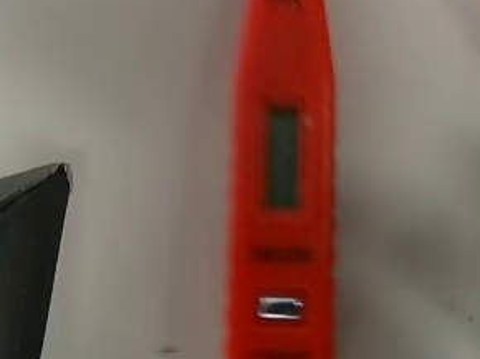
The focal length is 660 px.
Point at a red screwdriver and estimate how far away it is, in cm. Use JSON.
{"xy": [280, 288], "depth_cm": 9.5}
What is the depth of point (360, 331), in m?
0.098
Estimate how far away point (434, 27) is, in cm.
10.4
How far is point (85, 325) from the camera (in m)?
0.100
